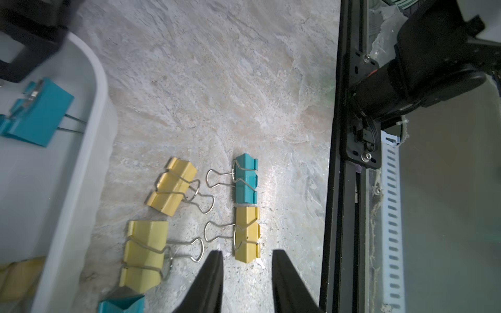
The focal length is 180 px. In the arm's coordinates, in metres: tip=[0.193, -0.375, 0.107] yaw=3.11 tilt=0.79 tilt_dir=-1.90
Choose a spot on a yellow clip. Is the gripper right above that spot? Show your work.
Yellow clip: pixel (246, 235)
Going straight down, the gripper lands at: (221, 236)
Gap right in the image ~ 0.023 m
Gap up in the image ~ 0.002 m
Image right, in the arm's axes = (cos(yaw), sin(yaw)) = (cos(3.11), sin(3.11)) = (-1.000, 0.032)
Image up, in the arm's axes = (-sin(yaw), cos(yaw)) = (-0.032, -1.000)
Move = gap right * image right + gap up * image up = 0.023 * (-1.000, 0.032) + 0.002 * (-0.032, -1.000) = (-0.023, -0.001) m
Target = tip + move = (0.193, -0.375) + (-0.023, -0.001) = (0.170, -0.376) m
Length of the move = sqrt((-0.023)**2 + (-0.001)**2) = 0.023 m
Lined up (within 0.02 m)? 0.023 >= 0.02, so no
